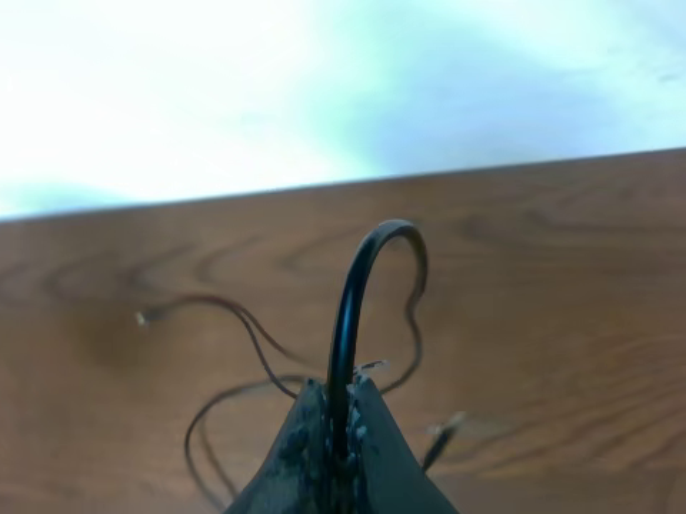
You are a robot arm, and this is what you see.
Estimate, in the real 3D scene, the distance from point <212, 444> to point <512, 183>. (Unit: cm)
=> 46.7
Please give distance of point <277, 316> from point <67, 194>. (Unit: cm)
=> 32.0
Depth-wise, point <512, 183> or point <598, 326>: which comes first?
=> point <598, 326>
